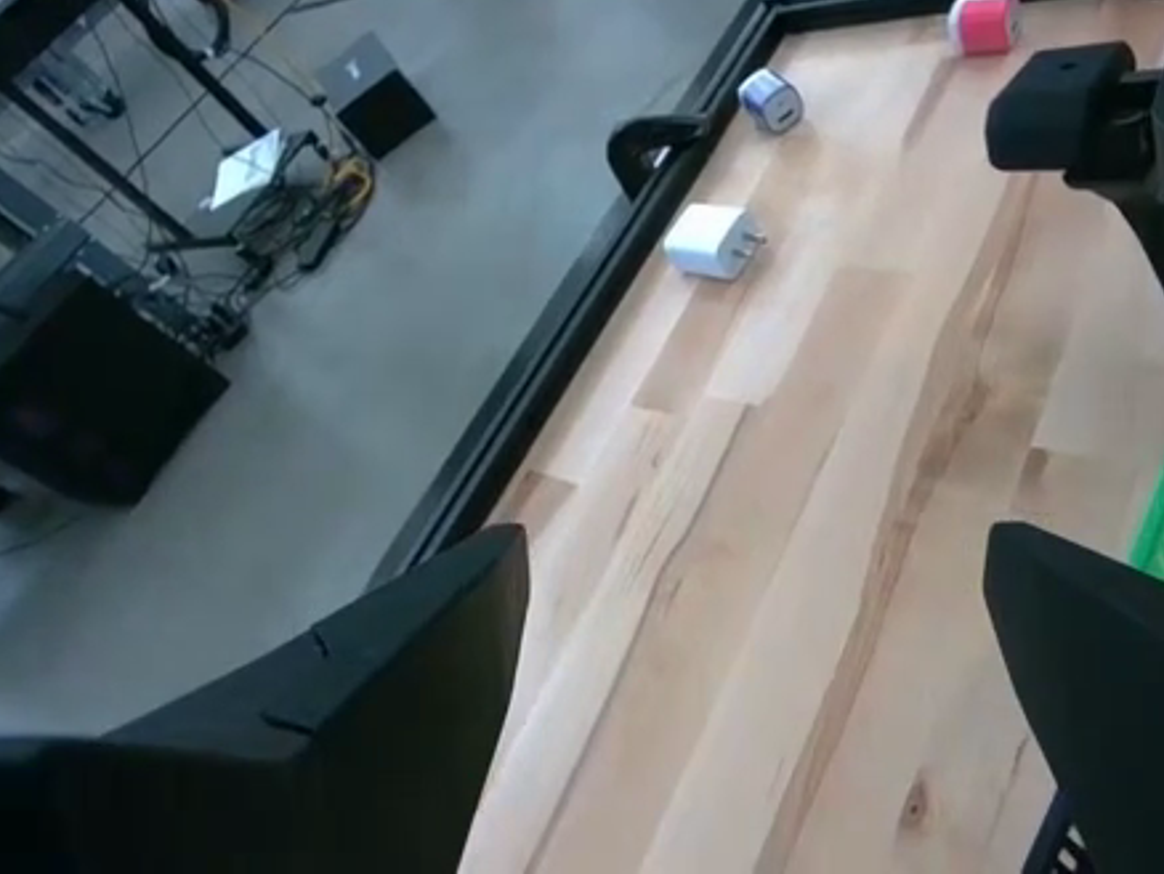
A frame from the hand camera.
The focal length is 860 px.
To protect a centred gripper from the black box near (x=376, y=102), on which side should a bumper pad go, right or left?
Left.
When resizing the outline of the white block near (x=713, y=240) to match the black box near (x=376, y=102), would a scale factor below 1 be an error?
Yes.
